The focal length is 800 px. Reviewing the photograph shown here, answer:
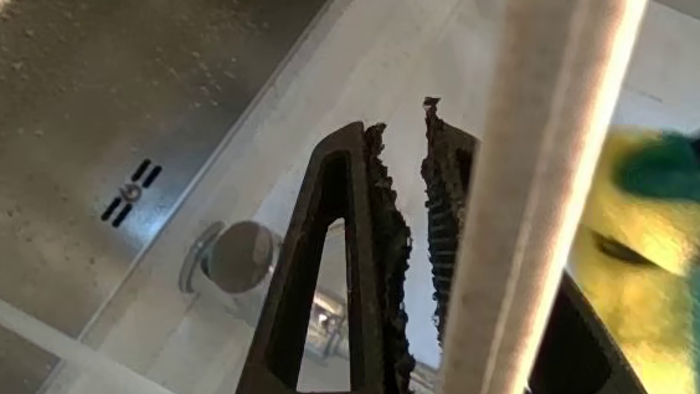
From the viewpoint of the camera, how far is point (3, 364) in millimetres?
455

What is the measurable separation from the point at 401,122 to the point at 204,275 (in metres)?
0.215

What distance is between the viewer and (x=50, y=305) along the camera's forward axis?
18.52 inches

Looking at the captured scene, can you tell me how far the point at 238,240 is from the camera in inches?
19.71

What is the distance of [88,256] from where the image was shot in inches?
19.10

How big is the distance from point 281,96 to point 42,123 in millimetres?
158

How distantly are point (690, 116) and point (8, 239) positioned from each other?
0.528 metres

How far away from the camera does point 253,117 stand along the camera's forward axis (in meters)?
0.533

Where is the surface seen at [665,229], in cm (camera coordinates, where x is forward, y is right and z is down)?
(15.1, 5.8, 0.6)

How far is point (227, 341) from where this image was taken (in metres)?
0.540

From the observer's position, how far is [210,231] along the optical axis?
522 mm

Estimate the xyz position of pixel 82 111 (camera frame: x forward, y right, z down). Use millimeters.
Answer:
(525, -179, -57)

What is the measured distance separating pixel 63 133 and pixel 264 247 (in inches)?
6.20

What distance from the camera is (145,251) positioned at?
0.491 m

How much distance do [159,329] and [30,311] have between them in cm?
8.1

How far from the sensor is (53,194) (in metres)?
0.499

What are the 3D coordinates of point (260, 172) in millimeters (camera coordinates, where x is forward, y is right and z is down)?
(556, -64, -18)
